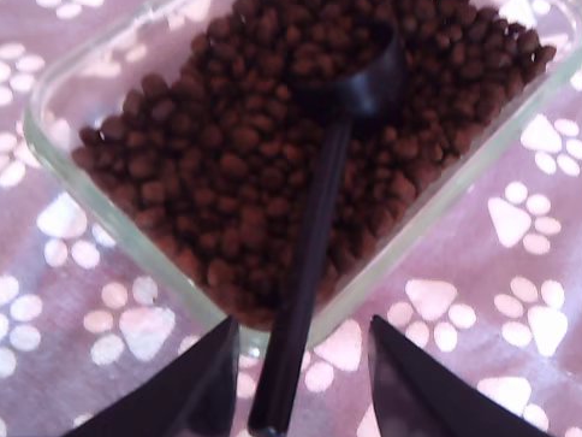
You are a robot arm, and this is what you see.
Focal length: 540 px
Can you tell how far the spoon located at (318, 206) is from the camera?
The spoon located at (318, 206) sits about 16.3 centimeters away.
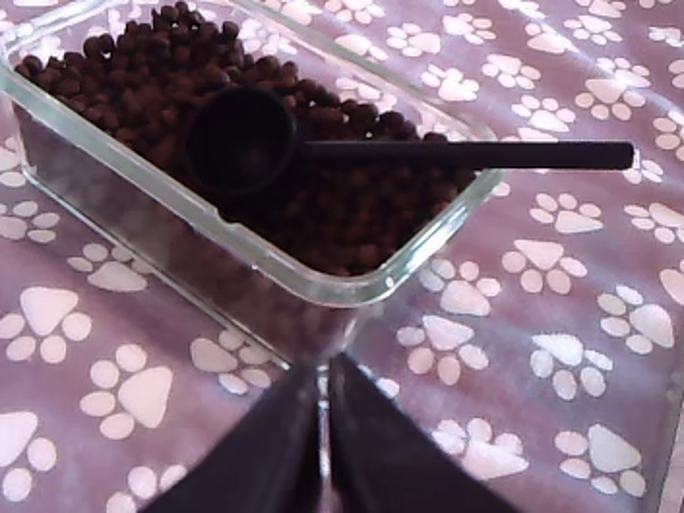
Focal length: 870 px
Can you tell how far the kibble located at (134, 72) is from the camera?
The kibble located at (134, 72) sits about 37.2 centimeters away.
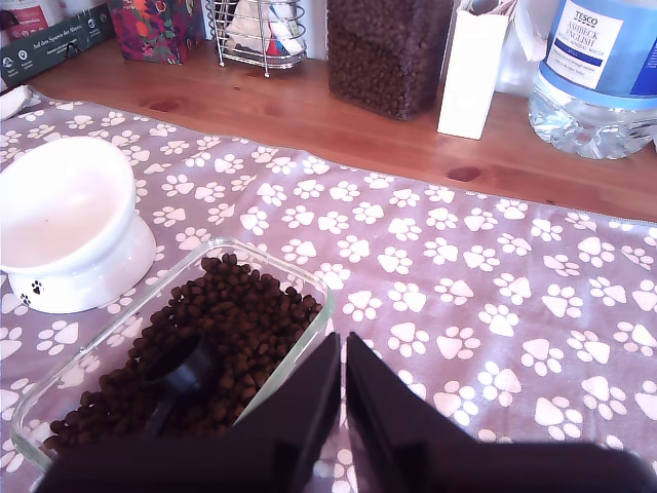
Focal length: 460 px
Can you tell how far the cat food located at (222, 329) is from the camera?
The cat food located at (222, 329) sits about 32.1 centimeters away.
